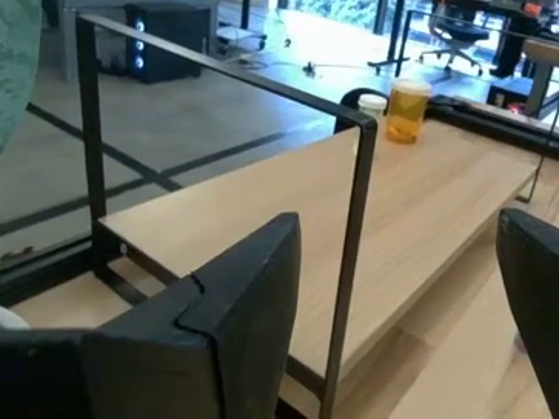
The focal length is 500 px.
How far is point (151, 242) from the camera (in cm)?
32.2
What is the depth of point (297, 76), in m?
3.645
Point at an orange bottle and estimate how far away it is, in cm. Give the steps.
Location: (407, 111)
Opposite edges: (397, 140), (412, 81)
Apparent size = √((412 - 397)² + (140 - 81)²) = 61 px
Physical size ≈ 7.0 cm
Depth = focal length × physical size / apparent size = 500 × 7.0 / 61 = 57.4 cm
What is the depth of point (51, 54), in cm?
313.2
